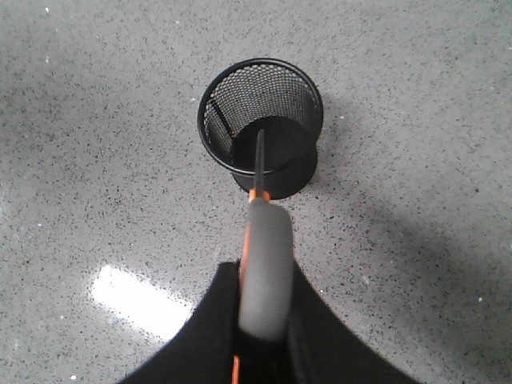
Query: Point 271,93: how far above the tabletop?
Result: about 0.052 metres
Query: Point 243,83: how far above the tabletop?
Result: about 0.076 metres
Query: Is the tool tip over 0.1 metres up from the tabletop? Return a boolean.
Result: true
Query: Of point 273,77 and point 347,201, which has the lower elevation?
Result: point 347,201
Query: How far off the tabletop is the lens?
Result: about 0.345 metres
